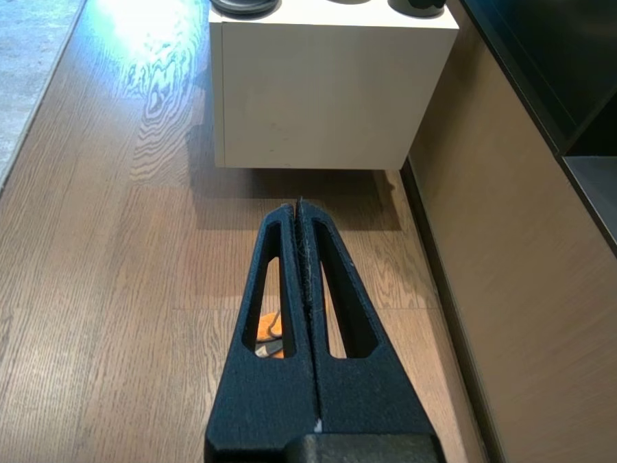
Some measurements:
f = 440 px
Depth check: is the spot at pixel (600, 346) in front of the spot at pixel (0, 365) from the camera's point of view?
yes
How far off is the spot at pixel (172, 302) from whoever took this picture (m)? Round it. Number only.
0.79
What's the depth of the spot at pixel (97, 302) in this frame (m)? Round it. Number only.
0.77
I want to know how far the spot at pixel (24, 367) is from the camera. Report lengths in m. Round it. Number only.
0.68
